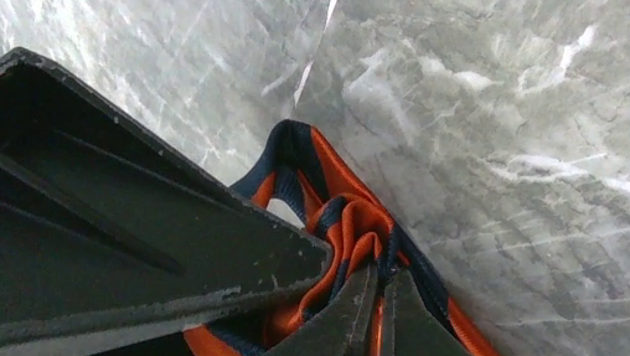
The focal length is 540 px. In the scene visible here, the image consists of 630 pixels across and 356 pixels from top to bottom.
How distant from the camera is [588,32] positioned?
0.086 metres

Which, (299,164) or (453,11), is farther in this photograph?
(299,164)

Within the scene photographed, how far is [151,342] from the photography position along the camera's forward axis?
13.8 centimetres

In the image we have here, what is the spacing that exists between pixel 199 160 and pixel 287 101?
3.23 inches

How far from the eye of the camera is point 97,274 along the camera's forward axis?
114 mm

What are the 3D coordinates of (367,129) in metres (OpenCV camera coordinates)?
(0.014, -0.013, 0.142)

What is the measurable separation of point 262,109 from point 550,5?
108 mm

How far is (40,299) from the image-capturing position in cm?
10.8

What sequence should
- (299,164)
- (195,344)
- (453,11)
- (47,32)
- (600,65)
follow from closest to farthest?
1. (600,65)
2. (453,11)
3. (195,344)
4. (299,164)
5. (47,32)

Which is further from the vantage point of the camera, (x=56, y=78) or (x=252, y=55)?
(x=252, y=55)

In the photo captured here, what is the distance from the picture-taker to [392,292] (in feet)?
0.377

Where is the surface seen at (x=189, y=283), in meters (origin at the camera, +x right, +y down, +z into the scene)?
(-0.026, 0.022, 0.118)

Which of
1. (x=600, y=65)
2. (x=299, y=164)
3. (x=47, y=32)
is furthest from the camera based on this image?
(x=47, y=32)

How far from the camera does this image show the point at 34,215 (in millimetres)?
117

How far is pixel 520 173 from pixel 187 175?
0.074 metres

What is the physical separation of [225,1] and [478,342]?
0.125 m

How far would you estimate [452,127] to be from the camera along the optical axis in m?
0.118

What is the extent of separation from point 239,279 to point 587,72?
82 mm

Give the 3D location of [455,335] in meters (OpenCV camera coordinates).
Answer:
(0.036, 0.041, 0.133)

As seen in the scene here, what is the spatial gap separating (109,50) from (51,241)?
0.175 meters

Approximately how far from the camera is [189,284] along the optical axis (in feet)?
0.386

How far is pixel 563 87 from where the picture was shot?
93mm
